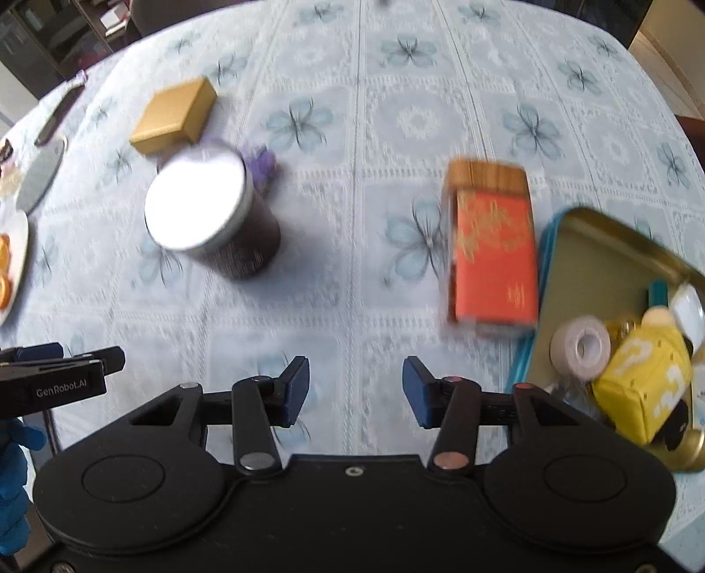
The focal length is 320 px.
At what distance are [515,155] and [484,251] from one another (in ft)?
0.513

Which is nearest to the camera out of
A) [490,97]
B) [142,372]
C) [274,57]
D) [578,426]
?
[578,426]

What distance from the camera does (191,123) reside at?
0.971 ft

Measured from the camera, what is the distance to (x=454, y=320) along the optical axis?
7.60 inches

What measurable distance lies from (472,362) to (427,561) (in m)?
0.218

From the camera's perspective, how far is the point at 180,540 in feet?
0.109

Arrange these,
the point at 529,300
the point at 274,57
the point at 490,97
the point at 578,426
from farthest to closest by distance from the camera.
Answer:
1. the point at 274,57
2. the point at 490,97
3. the point at 529,300
4. the point at 578,426

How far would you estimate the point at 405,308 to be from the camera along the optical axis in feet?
0.823

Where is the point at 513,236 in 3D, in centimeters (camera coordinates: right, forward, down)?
(10.2, 19.3, -3.3)

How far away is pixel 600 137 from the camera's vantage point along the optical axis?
27.8 cm

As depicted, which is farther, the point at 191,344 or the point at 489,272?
the point at 191,344

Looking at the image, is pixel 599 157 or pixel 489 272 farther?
pixel 599 157

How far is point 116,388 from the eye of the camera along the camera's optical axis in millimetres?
254

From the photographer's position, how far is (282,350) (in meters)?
0.251

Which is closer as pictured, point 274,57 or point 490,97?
point 490,97

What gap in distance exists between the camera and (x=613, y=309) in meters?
0.230

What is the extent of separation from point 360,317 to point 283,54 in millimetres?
353

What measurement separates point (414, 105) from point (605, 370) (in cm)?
30.6

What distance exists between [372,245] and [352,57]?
25.6 cm

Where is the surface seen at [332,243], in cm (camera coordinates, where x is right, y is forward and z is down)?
(-1.9, 26.9, -3.6)

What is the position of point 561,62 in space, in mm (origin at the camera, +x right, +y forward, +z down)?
(291, 314, -319)

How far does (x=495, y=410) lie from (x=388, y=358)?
0.522ft

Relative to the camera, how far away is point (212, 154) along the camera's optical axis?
0.636ft
